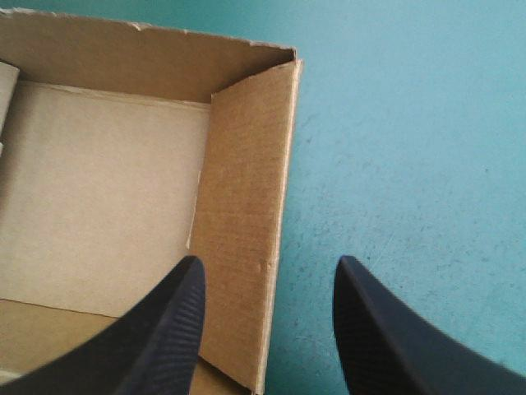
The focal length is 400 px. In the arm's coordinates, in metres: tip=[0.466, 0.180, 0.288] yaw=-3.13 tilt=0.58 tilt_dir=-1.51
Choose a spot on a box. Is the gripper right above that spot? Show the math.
Box: at (146, 136)
Going straight down, the gripper lands at: (269, 278)
Error right in the picture ~ -0.106 m
Error up in the picture ~ 0.111 m
Picture right, in the arm's axes = (cos(yaw), sin(yaw)) = (cos(-3.13), sin(-3.13)) = (-1.000, -0.012)
Picture up, in the arm's axes = (-sin(yaw), cos(yaw)) = (0.012, -1.000)
Move = error right * picture right + error up * picture up = -0.106 * (-1.000, -0.012) + 0.111 * (0.012, -1.000) = (0.107, -0.110) m
Target = tip + move = (0.466, 0.180) + (0.107, -0.110) = (0.573, 0.070) m
Length of the move = sqrt(0.107**2 + (-0.110)**2) = 0.153 m
Lined up (within 0.02 m)? 0.153 >= 0.02, so no
